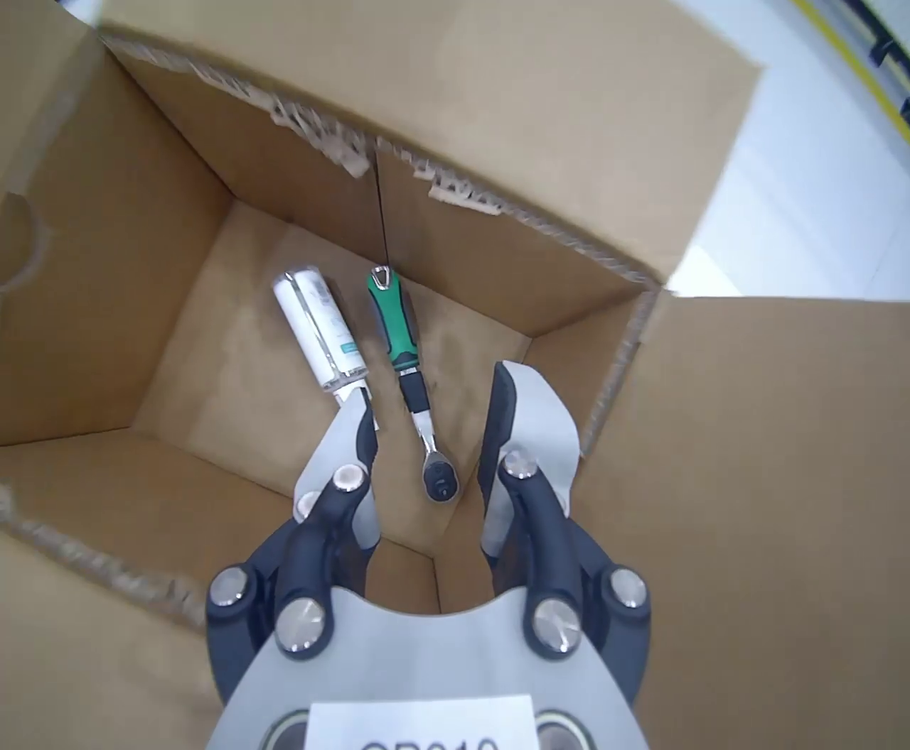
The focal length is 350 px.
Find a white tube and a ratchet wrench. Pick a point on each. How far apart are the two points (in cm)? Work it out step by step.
White tube: at (325, 335), depth ≈ 26.4 cm
Ratchet wrench: at (400, 335), depth ≈ 27.6 cm
Offset across the image ≈ 5.6 cm
Depth offset = 27.6 - 26.4 = 1.2 cm
Distance = √(offset across the image² + depth offset²) = √(5.6² + 1.2²) = 5.7 cm
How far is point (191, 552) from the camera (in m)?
0.18
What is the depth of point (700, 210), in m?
0.16
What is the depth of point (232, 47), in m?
0.14
